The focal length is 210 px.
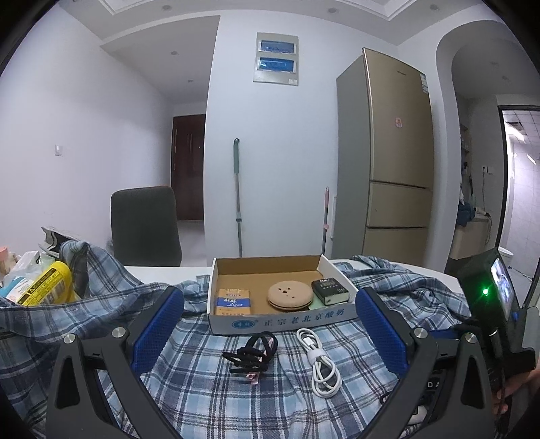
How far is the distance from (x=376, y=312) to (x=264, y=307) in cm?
27.4

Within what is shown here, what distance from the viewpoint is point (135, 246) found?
0.913 meters

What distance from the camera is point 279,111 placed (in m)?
1.300

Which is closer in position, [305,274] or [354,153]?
[305,274]

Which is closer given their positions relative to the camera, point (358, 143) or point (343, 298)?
point (343, 298)

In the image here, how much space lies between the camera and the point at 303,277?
0.440 metres

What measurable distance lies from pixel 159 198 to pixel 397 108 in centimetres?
137.9

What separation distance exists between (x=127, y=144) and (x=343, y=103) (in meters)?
2.526

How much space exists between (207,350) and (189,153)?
4109 millimetres

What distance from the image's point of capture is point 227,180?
4.543 ft

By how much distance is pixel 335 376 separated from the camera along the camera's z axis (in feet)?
0.619

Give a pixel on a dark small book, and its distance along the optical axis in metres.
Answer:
(330, 290), 0.340 metres

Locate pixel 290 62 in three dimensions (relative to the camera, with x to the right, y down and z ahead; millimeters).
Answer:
(159, -1243, 1195)

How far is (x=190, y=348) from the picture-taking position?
23.2 centimetres

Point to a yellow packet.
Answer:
(47,283)

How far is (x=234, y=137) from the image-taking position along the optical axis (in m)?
1.318

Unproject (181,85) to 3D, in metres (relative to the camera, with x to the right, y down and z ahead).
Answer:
(-1.474, -2.368, 2.624)

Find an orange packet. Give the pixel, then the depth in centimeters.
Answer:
(233, 301), 31.9 centimeters

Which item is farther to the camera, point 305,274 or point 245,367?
point 305,274

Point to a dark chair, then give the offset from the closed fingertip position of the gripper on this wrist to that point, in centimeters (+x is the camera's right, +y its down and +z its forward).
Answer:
(145, 226), offset (-62.7, -4.4, 78.3)

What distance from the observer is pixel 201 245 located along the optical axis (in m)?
2.901

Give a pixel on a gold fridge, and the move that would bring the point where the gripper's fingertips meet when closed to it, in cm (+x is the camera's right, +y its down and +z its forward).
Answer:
[391, 158], offset (65.8, -40.9, 80.8)

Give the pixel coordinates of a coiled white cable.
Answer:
[320, 364]
